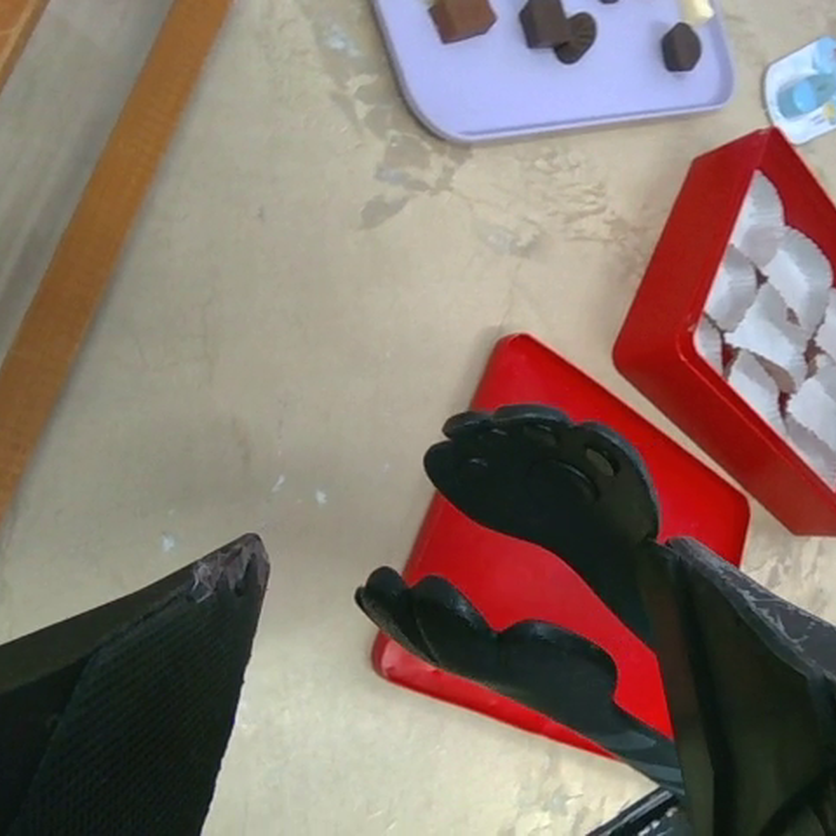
Query: Lateral shift needed to align the end effector with the red box at (669, 288)?
A. right: 109 mm
B. left: 109 mm
Result: A
Query: What distance along the pointing axis separates the jaws from the red box at (669, 288)?
A. 306 mm
B. 106 mm
C. 180 mm
Result: A
